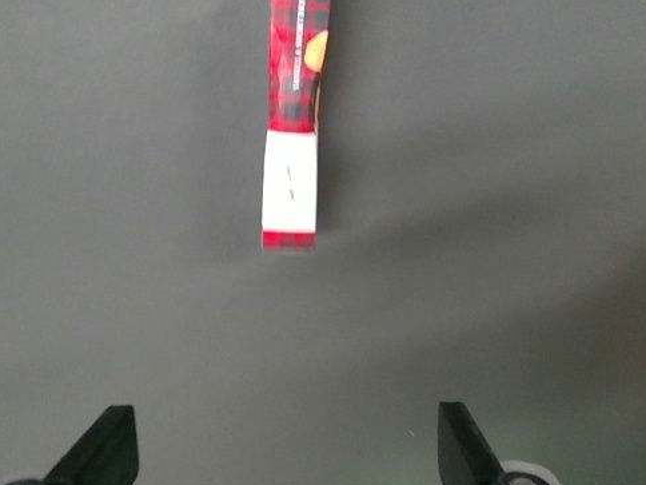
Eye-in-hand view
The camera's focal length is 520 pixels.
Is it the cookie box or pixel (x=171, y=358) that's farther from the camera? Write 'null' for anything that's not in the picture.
pixel (x=171, y=358)
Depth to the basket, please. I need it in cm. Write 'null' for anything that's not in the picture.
null
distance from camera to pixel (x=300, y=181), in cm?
approximately 38.4 centimeters
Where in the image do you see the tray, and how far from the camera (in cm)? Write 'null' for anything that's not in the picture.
null
